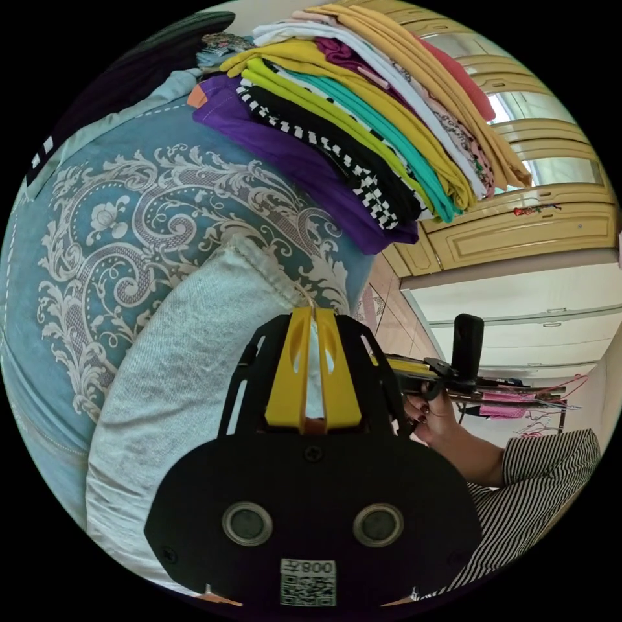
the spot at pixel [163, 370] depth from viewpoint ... 13.0 cm
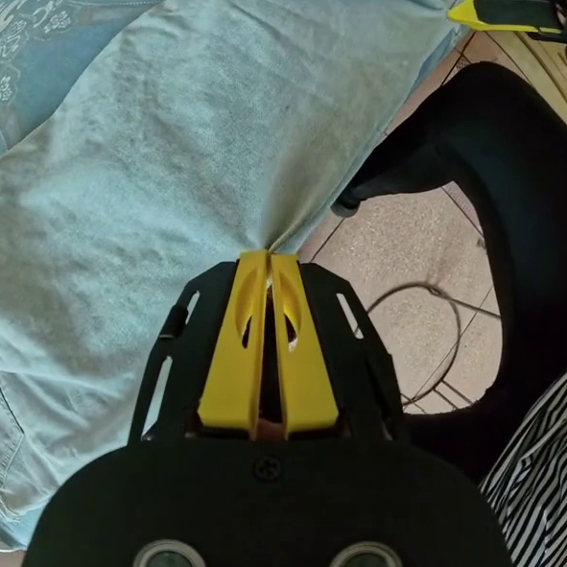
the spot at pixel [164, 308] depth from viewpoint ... 21.2 cm
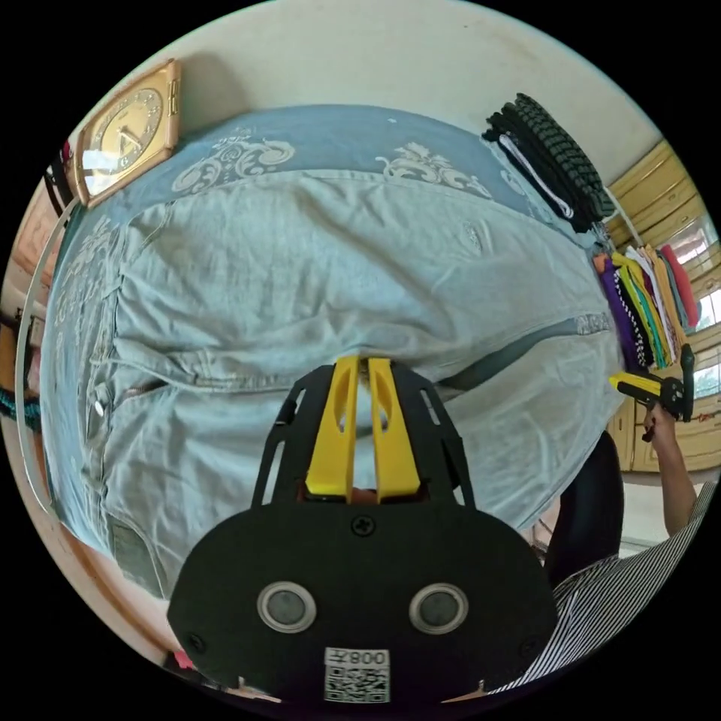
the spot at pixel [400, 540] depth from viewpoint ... 4.4 cm
